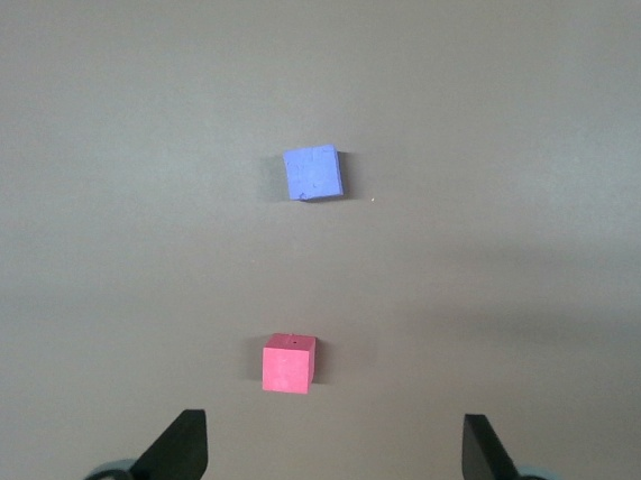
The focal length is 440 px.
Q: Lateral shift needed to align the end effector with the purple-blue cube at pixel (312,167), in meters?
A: 0.05m left.
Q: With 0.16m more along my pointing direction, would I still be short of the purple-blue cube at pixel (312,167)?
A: Yep.
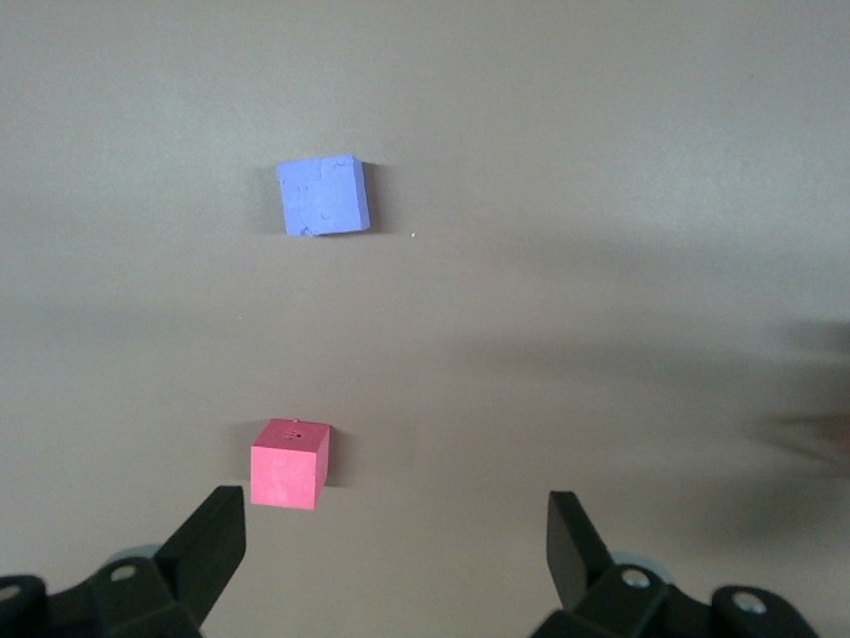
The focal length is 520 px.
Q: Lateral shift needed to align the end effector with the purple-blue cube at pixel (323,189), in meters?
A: 0.07m left.
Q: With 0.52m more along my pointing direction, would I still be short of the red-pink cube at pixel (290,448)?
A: Nope.
